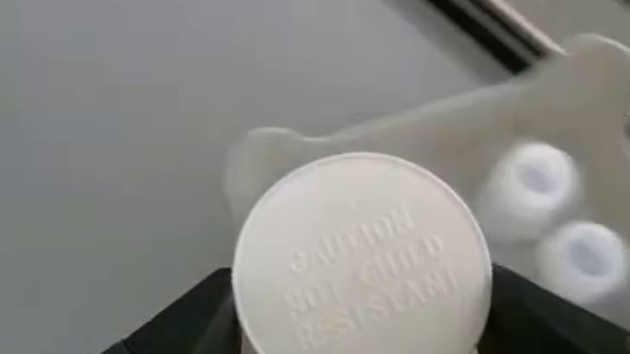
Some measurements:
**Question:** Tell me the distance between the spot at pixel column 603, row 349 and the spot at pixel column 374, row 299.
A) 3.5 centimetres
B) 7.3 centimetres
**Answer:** A

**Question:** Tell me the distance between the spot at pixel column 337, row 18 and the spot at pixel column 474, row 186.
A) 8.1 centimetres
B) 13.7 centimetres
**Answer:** B

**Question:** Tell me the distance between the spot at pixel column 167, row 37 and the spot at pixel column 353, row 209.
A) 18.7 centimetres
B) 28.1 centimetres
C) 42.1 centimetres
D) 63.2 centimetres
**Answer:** B

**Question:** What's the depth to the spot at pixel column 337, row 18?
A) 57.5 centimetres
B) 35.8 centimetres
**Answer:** B

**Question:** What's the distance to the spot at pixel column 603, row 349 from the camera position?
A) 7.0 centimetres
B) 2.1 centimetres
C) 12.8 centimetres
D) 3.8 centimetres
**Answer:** A

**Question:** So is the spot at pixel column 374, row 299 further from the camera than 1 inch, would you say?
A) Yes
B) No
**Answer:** A

